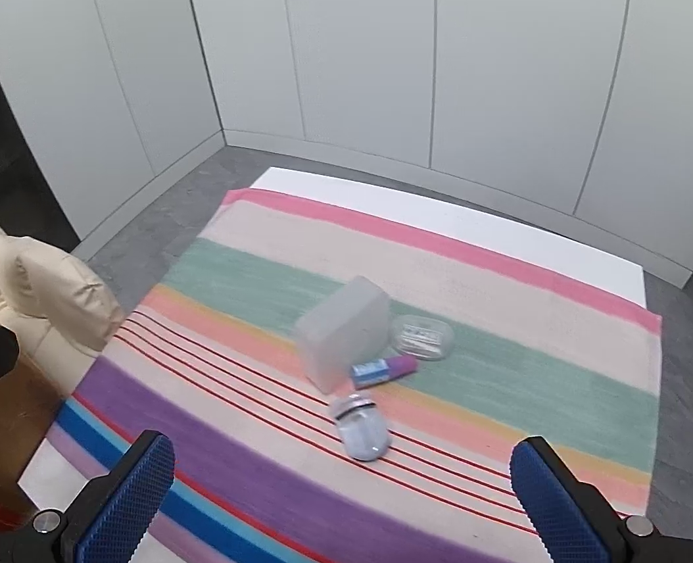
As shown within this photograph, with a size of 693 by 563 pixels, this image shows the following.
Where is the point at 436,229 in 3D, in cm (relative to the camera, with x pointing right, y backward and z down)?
(10.8, -47.5, -6.3)

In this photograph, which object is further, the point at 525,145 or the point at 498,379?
the point at 525,145

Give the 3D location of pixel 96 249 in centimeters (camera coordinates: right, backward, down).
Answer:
(-87.5, -122.9, -13.1)

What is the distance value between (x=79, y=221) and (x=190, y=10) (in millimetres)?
856

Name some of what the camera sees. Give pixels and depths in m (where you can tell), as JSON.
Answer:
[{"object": "clear oval case", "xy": [424, 337]}, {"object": "small clear bottle", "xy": [363, 433]}, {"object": "striped cloth", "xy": [404, 498], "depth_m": 0.274}, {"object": "translucent plastic box", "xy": [342, 331], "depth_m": 0.298}]

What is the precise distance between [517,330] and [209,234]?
0.38 metres

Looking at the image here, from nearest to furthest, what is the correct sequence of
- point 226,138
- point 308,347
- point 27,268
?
point 308,347
point 27,268
point 226,138

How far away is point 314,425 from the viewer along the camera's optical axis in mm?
321

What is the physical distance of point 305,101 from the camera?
1285 mm

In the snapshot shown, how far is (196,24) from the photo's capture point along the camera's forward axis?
122.1 centimetres

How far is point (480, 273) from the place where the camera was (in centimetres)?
42.4

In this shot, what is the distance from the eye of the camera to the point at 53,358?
0.44 m

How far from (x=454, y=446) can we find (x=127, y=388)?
1.021ft

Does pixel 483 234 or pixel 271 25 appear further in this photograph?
pixel 271 25

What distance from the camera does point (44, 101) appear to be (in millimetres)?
854

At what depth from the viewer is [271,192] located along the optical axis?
1.791ft

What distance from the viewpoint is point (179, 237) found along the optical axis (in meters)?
1.23

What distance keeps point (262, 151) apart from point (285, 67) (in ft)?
1.35
